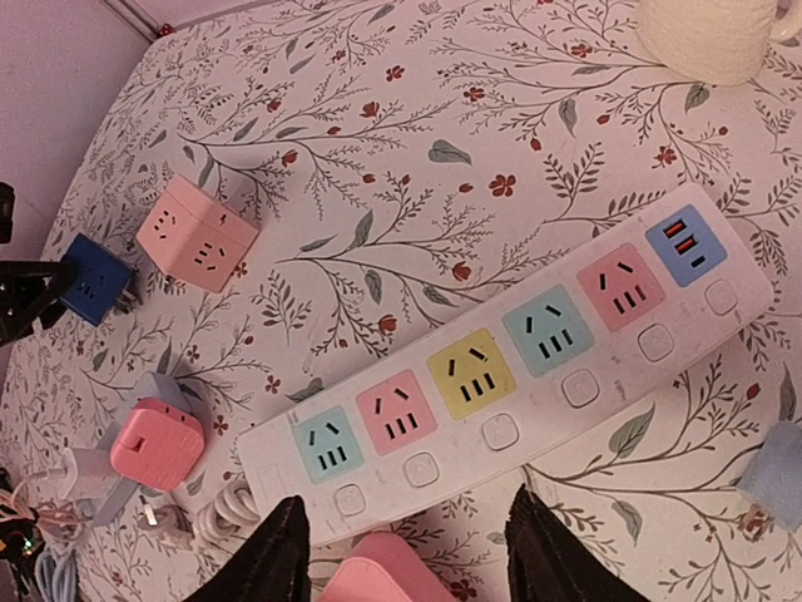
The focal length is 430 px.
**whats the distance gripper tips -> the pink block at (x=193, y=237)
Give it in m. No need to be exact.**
Approximately 0.24 metres.

